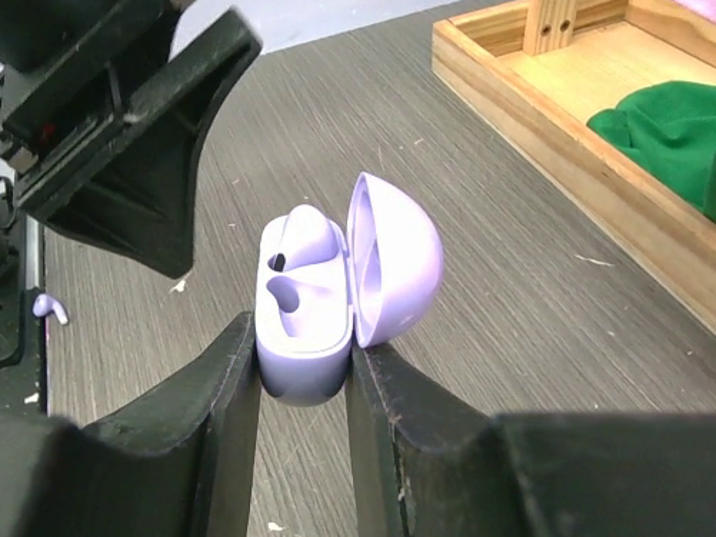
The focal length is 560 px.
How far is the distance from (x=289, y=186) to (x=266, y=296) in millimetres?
365

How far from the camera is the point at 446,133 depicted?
1.675 feet

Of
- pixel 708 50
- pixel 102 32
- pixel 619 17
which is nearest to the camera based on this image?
pixel 102 32

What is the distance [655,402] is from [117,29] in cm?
32.2

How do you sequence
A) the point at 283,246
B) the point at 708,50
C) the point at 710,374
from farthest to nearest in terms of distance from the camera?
the point at 708,50 → the point at 710,374 → the point at 283,246

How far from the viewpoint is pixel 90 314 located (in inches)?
15.34

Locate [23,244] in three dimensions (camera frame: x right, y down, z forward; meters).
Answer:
(-0.273, -0.019, 0.435)

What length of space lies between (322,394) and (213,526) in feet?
0.136

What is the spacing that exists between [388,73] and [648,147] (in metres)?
0.267

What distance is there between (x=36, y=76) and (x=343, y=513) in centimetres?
24.3

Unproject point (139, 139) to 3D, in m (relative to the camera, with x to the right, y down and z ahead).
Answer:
(-0.078, -0.046, 0.193)

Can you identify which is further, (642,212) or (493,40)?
(493,40)

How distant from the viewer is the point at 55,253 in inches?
17.16

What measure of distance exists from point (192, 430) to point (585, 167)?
15.57 inches

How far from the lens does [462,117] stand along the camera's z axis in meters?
0.524

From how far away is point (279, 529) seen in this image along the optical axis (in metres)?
0.286

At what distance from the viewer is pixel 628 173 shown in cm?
37.9

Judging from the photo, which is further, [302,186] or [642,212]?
[302,186]

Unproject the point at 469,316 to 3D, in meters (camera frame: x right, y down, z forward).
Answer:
(0.071, 0.031, 0.371)

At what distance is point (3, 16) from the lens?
0.164 meters

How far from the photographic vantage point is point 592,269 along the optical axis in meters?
0.393

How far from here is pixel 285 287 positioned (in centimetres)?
12.4
